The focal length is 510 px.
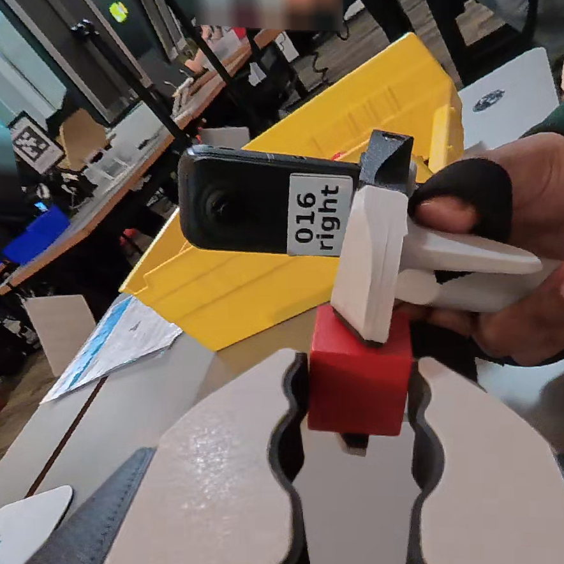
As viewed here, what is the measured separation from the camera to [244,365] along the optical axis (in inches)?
18.53

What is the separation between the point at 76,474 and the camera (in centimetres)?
52.8

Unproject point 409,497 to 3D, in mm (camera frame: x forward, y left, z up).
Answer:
(237, -65, -110)

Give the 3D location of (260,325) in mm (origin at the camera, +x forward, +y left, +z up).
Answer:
(490, 16, -47)

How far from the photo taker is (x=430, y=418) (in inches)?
3.76

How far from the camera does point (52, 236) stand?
9.245 feet

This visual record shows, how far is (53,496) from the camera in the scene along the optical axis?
0.516m

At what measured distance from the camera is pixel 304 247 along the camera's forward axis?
267 millimetres

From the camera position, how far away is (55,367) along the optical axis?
292.1 cm

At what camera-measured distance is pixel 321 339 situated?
12.6 cm

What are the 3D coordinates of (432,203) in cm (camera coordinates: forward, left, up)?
(16.5, -4.8, 2.3)

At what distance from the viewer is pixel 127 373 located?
0.655m
